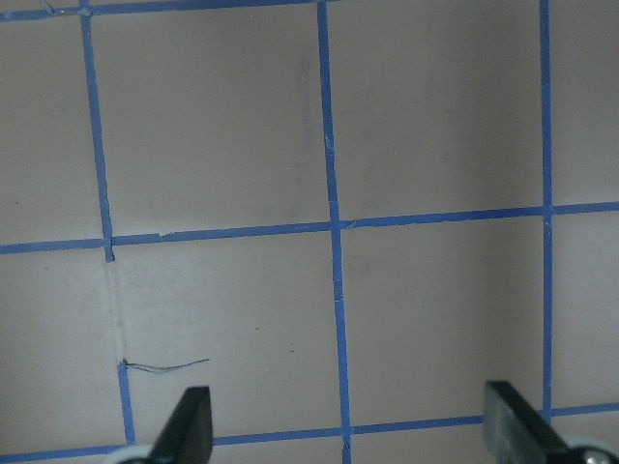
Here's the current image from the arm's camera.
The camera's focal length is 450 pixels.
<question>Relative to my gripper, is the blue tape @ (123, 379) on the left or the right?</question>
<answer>left</answer>
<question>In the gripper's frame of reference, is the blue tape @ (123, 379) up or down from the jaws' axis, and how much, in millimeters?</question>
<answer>down by 144</answer>
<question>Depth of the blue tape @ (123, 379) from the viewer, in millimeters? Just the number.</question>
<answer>508</answer>
